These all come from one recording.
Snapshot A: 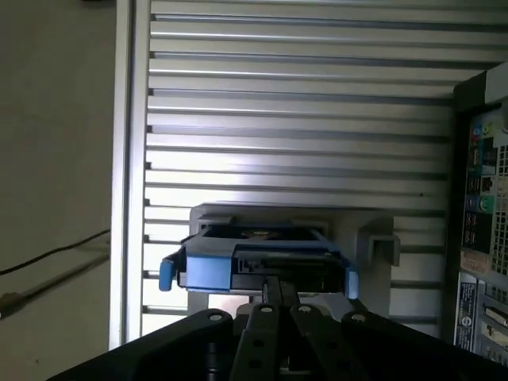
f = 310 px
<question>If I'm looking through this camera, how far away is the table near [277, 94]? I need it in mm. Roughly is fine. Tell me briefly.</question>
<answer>I'd estimate 332 mm.</answer>
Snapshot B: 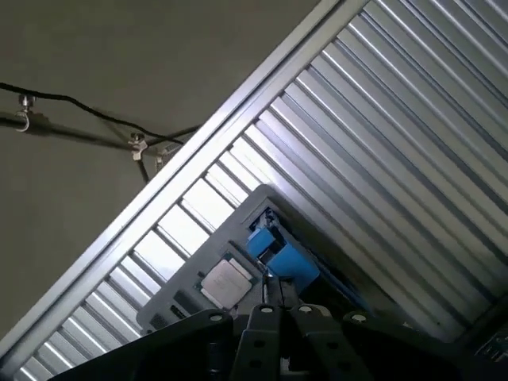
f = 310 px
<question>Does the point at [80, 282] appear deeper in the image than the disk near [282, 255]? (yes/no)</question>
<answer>yes</answer>
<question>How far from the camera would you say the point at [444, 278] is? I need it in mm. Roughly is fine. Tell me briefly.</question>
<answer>Roughly 335 mm from the viewpoint.</answer>
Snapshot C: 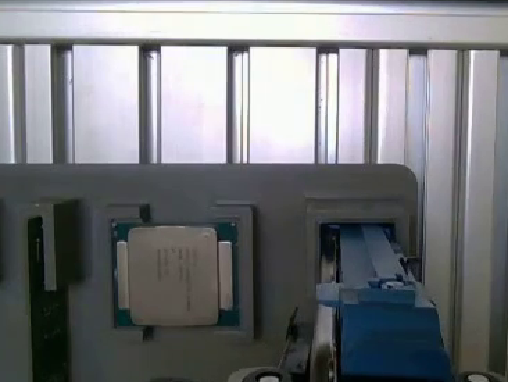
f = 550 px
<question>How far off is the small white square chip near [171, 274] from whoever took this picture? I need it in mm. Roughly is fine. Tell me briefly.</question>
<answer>I'd say 230 mm.</answer>
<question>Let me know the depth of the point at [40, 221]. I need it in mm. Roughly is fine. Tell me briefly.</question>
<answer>228 mm from the camera.</answer>
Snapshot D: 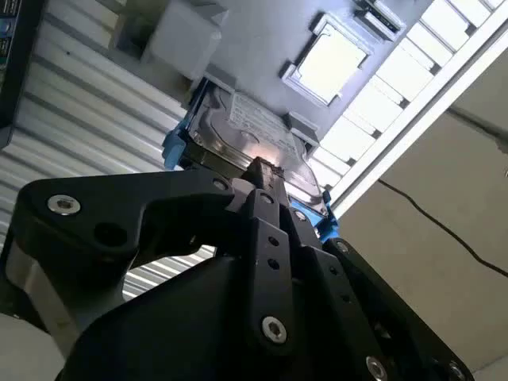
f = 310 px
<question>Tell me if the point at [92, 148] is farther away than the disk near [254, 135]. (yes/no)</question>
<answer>yes</answer>
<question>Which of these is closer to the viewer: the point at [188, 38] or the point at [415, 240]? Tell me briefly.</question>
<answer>The point at [188, 38], it seems.</answer>
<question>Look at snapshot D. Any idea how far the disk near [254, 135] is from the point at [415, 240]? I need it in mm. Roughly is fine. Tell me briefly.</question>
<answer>It comes to 1492 mm.</answer>
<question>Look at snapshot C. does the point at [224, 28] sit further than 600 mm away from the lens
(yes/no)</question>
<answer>no</answer>
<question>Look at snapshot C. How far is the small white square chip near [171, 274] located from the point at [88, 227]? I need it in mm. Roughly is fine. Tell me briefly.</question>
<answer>I get 45 mm.</answer>
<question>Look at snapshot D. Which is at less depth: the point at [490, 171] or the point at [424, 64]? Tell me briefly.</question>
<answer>That's the point at [424, 64].</answer>
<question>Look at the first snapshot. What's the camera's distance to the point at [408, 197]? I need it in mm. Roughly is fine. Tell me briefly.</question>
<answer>Looks like 332 mm.</answer>
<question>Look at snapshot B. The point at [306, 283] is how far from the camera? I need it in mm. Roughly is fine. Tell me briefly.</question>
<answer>Roughly 179 mm from the viewpoint.</answer>
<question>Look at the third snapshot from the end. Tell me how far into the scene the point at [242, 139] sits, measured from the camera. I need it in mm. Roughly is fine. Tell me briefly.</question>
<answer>I'd say 335 mm.</answer>
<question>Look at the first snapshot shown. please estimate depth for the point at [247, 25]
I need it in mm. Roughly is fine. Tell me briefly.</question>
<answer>I'd estimate 331 mm.</answer>
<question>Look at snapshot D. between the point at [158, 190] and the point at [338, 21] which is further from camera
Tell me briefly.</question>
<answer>The point at [338, 21].</answer>
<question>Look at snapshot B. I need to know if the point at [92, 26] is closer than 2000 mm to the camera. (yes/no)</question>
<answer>yes</answer>
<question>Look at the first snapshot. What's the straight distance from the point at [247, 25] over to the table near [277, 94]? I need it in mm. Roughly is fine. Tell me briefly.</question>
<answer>Close to 81 mm.</answer>
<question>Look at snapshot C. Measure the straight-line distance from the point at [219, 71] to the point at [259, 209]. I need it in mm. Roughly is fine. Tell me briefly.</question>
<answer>About 63 mm.</answer>
